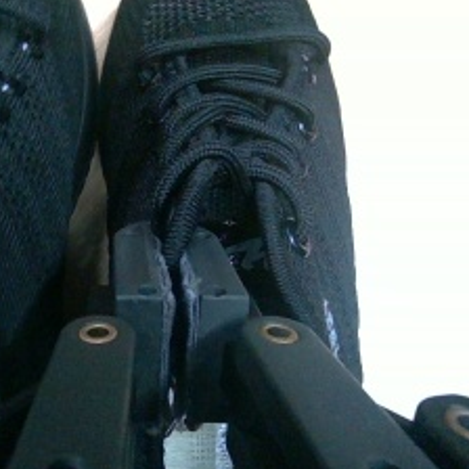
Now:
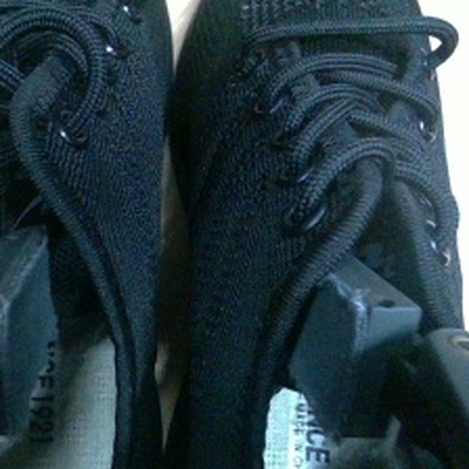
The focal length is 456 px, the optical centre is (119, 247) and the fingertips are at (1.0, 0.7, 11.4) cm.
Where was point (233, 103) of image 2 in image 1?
[134, 115]
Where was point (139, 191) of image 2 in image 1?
[31, 221]
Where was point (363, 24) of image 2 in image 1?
[243, 36]
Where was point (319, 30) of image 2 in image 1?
[202, 44]
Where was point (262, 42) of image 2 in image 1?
[152, 58]
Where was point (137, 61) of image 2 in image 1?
[37, 94]
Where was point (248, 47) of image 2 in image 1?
[140, 62]
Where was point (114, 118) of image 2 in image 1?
[3, 154]
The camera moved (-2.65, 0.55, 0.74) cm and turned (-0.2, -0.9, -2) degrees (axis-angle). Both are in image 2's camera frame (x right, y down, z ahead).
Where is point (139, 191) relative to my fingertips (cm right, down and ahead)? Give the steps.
Match in image 1: (31, 221)
Lens distortion: small
Corrected for the turn = (31, 221) rotated by (0.2, 0.9, 2) degrees = (39, 217)
Parallax in x = 39 - 139 = -100 px
Pixels from centre = 39 - 119 = -80 px
Depth = (focal length · move right - pixels from centre · move ahead) / parallax = (456 · (-2.65) - (-80) · 0.74) / (-100) = (-1208.4 - (-59.2)) / (-100) = -1149.2 / (-100) = 11.5 cm
Right of the camera = (x - centre x) · depth / focal length = (139 - 119) · 11.5 / 456 = 0.5 cm
Down from the camera = (y - centre y) · depth / focal length = (191 - 247) · 11.5 / 456 = -1.4 cm
From the fingertips = (right, down, depth) - fingertips = (0.5, -1.4, 11.5) - (1.0, 0.7, 11.4) = (-0.5, -2.1, 0.1) cm
If I closed now, would that point be between the fingertips? no
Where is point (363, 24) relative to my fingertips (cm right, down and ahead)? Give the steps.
Match in image 1: (243, 36)
Lens distortion: small
Corrected for the turn = (243, 36) rotated by (0.2, 0.9, 2) degrees = (258, 38)
Parallax in x = 258 - 363 = -105 px
Pixels from centre = 258 - 119 = 139 px
Depth = (focal length · move right - pixels from centre · move ahead) / parallax = (456 · (-2.65) - 139 · 0.74) / (-105) = (-1208.4 - 102.86) / (-105) = -1311.26 / (-105) = 12.5 cm
Right of the camera = (x - centre x) · depth / focal length = (363 - 119) · 12.5 / 456 = 6.7 cm
Down from the camera = (y - centre y) · depth / focal length = (24 - 247) · 12.5 / 456 = -6.1 cm
From the fingertips = (right, down, depth) - fingertips = (6.7, -6.1, 12.5) - (1.0, 0.7, 11.4) = (5.7, -6.8, 1.1) cm
If I closed now, would that point be between the fingertips? no
